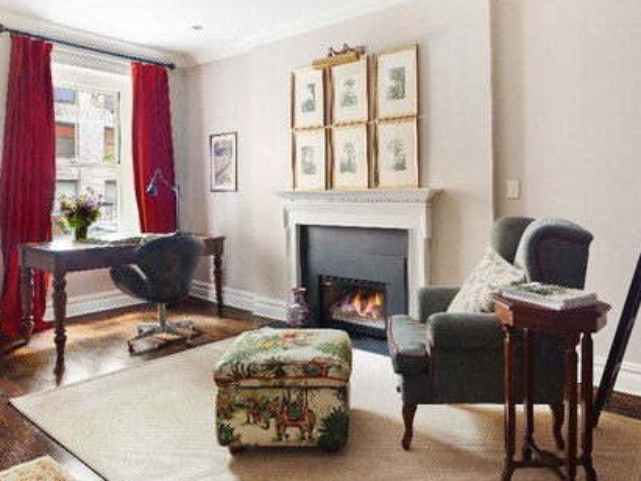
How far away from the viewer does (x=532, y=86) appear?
10.3 ft

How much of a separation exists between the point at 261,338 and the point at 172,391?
86 cm

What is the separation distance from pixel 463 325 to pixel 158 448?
1485mm

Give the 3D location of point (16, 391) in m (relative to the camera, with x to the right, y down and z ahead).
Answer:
(-1.81, 0.89, 3.20)

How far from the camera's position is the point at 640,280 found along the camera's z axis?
2198 mm

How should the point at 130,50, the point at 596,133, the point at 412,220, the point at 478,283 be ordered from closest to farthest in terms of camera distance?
the point at 478,283 → the point at 596,133 → the point at 412,220 → the point at 130,50

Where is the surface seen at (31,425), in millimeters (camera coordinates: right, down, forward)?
(-1452, 927, 2716)

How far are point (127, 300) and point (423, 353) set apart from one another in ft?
13.2

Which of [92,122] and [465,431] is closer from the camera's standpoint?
[465,431]

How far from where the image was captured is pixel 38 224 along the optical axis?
14.9 ft

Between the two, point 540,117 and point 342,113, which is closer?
point 540,117

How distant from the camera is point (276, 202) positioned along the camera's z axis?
4.79 meters

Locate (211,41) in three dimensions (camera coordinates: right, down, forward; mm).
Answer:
(-1083, -1990, 5050)

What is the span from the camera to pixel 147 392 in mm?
3091

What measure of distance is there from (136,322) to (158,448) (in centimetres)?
256

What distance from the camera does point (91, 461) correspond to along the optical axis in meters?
2.32

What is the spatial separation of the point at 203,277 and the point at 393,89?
10.1ft

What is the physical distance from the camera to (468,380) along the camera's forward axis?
219cm

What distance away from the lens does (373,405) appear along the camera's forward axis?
2823 mm

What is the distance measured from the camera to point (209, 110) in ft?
17.9

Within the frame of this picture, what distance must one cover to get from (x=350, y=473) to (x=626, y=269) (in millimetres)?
1964

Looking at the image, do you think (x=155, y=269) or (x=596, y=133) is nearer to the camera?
(x=596, y=133)

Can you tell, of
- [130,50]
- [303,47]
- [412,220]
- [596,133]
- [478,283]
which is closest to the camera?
[478,283]
